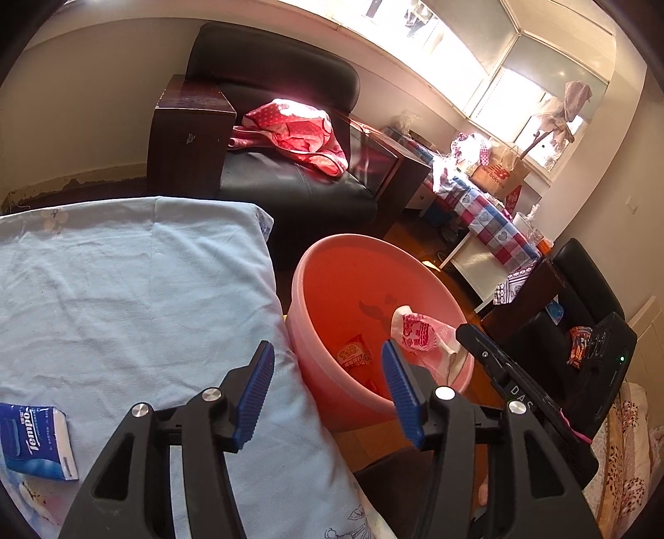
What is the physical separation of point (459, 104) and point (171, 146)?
2.219 metres

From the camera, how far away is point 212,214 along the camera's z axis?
0.277m

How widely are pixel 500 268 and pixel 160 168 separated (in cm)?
153.3

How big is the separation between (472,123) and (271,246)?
2.141 metres

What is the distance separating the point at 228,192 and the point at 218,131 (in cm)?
16.7

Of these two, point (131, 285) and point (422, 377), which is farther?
point (131, 285)

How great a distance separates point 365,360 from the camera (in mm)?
404

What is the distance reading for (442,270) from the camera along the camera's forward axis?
1.516 meters

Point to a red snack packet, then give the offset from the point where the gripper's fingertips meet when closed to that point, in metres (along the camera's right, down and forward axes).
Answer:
[353,353], offset (0.038, 0.080, 0.271)

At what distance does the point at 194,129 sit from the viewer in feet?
1.317

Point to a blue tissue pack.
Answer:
(35,439)

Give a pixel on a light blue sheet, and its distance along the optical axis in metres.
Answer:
[124, 290], 0.181 metres

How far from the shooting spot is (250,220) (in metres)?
0.294

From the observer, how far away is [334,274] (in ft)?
1.074

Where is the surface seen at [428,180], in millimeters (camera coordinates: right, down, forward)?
(612, -626, 1410)

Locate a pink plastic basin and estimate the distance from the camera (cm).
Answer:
[353,239], 31.1 cm

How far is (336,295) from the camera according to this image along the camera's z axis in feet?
1.182

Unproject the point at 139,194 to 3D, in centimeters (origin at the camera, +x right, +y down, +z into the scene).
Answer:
(-89.3, -40.9, 90.2)

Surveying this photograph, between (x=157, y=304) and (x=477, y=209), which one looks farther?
(x=477, y=209)

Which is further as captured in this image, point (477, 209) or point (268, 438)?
point (477, 209)

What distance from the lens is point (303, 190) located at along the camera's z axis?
70.4 centimetres
